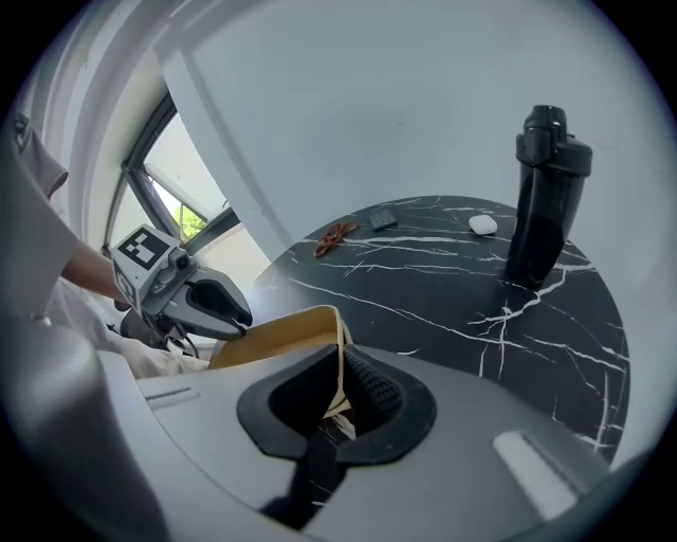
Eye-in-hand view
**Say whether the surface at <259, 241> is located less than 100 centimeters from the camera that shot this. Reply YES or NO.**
YES

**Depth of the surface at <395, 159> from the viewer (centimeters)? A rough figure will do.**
44

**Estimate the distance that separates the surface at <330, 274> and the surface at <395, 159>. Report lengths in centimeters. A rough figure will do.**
43

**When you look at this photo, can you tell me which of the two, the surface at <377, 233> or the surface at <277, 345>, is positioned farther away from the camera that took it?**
surface at <377, 233>

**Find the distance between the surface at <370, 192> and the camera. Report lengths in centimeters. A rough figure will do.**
52

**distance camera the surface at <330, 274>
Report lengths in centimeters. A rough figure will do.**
35

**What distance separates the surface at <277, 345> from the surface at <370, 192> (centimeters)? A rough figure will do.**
53

